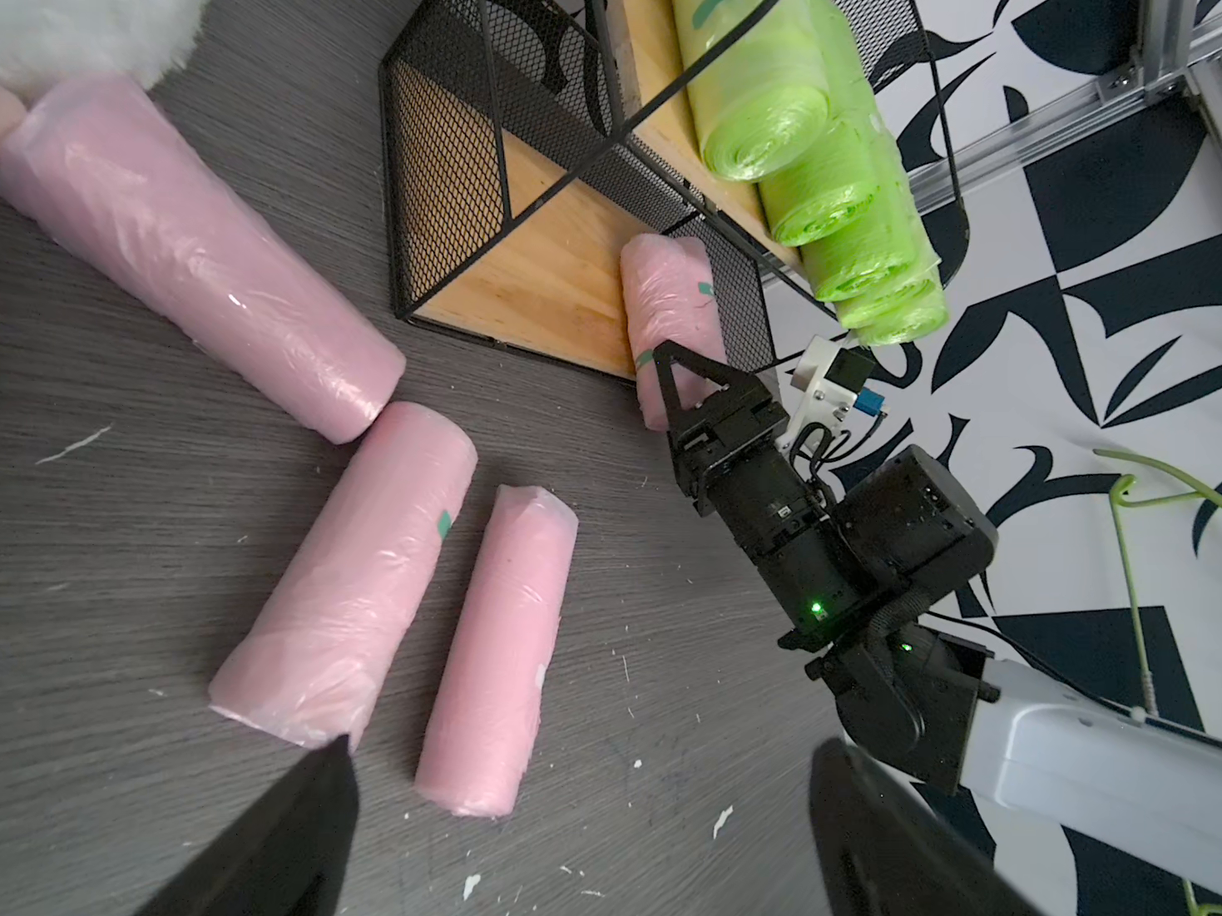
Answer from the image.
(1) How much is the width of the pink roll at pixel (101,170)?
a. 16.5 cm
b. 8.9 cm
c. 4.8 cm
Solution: c.
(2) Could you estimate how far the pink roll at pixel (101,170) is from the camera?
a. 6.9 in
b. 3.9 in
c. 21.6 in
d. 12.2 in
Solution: a.
